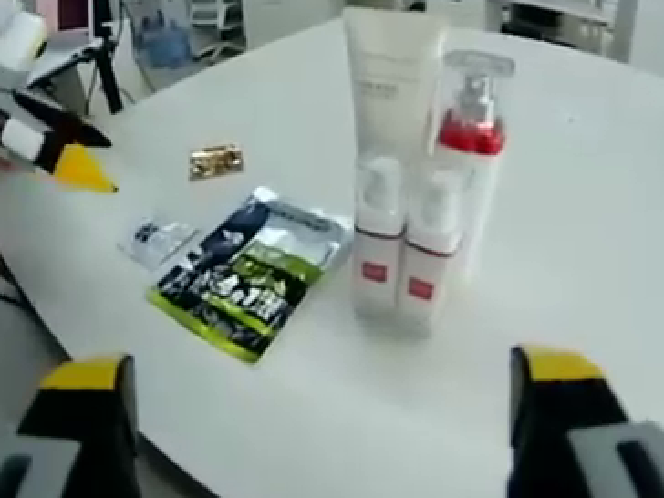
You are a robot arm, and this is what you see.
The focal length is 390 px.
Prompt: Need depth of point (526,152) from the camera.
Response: Around 16.2 inches

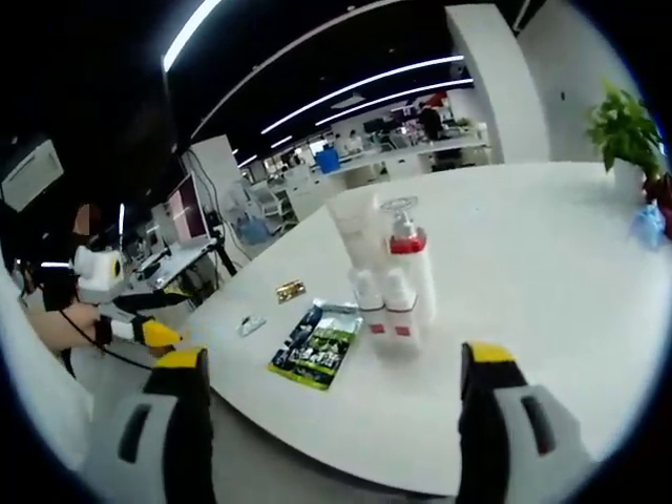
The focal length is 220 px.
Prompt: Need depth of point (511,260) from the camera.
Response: Around 11.2 inches

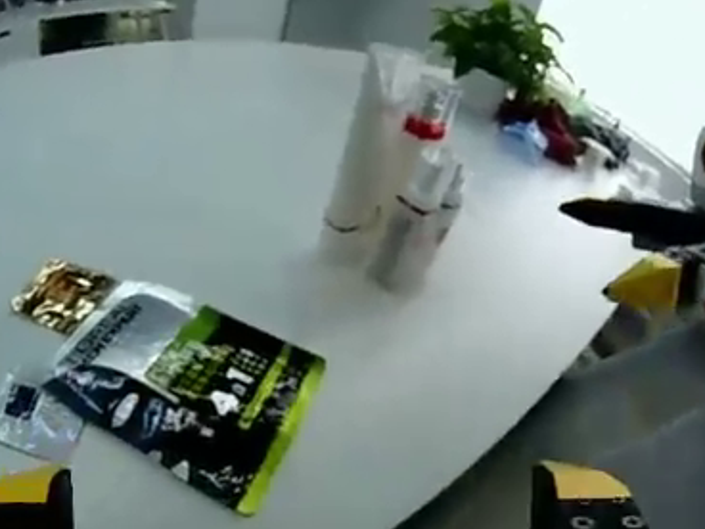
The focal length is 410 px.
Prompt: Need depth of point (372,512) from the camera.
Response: Around 7.8 inches

